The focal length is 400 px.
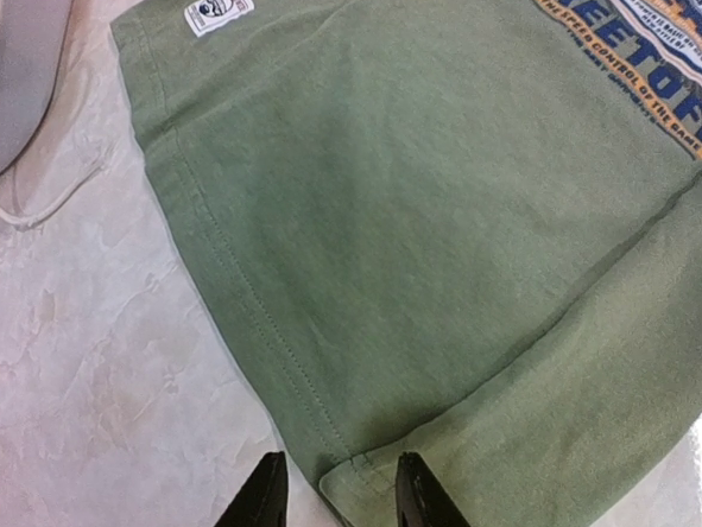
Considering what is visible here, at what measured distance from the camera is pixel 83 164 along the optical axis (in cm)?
20.3

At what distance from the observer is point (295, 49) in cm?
20.0

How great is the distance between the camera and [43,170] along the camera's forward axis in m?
0.21

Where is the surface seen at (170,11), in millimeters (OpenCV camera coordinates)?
(-125, -178, 226)

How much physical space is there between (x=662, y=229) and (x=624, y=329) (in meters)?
0.05

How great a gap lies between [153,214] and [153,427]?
4.14 inches

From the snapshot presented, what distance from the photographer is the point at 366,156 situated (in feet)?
0.59

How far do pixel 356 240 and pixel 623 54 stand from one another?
7.53 inches

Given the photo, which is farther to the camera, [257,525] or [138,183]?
[138,183]

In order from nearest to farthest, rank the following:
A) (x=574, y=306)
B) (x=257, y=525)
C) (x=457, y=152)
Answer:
(x=257, y=525)
(x=574, y=306)
(x=457, y=152)

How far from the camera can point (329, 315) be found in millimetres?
163

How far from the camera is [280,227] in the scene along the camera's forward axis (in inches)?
6.92

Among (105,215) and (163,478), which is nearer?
(163,478)

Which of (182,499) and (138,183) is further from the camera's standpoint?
(138,183)

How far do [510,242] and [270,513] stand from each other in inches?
5.39

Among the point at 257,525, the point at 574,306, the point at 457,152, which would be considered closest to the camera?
the point at 257,525

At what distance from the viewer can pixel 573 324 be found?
148 mm

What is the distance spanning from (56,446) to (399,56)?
0.923 ft

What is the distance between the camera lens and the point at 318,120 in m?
0.19

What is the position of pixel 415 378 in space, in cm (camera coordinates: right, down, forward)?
(2.5, 4.5, 15.3)

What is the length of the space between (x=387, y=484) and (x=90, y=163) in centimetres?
23.3

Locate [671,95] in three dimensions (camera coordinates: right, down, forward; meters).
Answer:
(0.183, -0.095, 0.166)

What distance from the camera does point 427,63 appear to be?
0.19m
